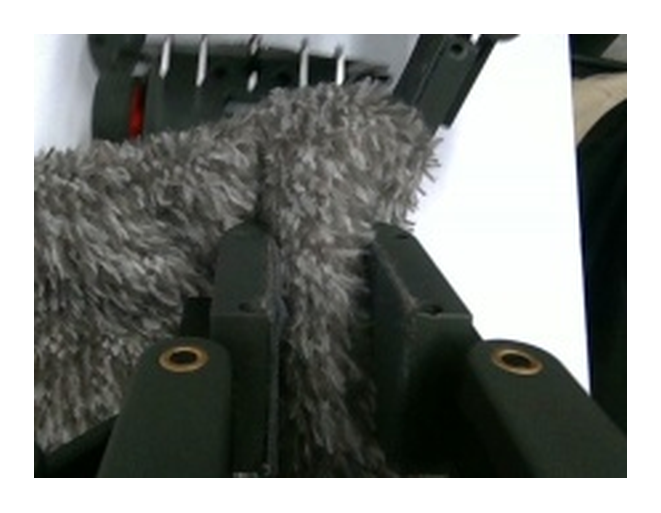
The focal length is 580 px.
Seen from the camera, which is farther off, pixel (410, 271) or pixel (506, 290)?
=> pixel (506, 290)
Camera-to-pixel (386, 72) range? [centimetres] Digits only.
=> 16.1
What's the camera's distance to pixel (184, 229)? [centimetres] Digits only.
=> 10.1
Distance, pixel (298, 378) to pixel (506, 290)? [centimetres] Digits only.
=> 9.8
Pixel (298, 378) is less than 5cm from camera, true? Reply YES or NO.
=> NO.
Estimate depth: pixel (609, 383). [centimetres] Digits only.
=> 25.4
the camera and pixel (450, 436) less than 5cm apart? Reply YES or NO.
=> NO.
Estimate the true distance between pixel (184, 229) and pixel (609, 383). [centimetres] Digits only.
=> 21.5
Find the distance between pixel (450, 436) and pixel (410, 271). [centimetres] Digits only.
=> 2.3
